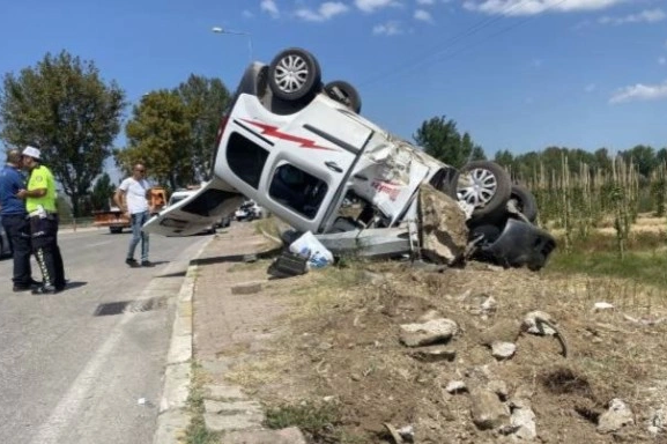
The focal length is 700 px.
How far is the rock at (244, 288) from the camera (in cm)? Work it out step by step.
Opposite edges: (230, 290), (262, 287)
True size ≈ 39.9 cm
Apparent size = √((262 − 230)² + (290 − 287)²) = 32 px
Distance = focal length × true size / apparent size = 700 × 39.9 / 32 = 872.8 cm
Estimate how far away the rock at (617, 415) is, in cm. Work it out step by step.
Opposite edges: (598, 417), (633, 417)
True size ≈ 21.9 cm
Apparent size = 633 − 598 = 35 px
Distance = focal length × true size / apparent size = 700 × 21.9 / 35 = 438.0 cm
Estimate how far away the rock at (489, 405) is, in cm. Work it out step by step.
Opposite edges: (485, 388), (485, 428)
True size ≈ 26.7 cm
Apparent size = 428 − 388 = 40 px
Distance = focal length × true size / apparent size = 700 × 26.7 / 40 = 467.2 cm
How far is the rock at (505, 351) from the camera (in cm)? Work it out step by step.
Opposite edges: (490, 350), (516, 350)
True size ≈ 18.9 cm
Apparent size = 516 − 490 = 26 px
Distance = focal length × true size / apparent size = 700 × 18.9 / 26 = 508.8 cm
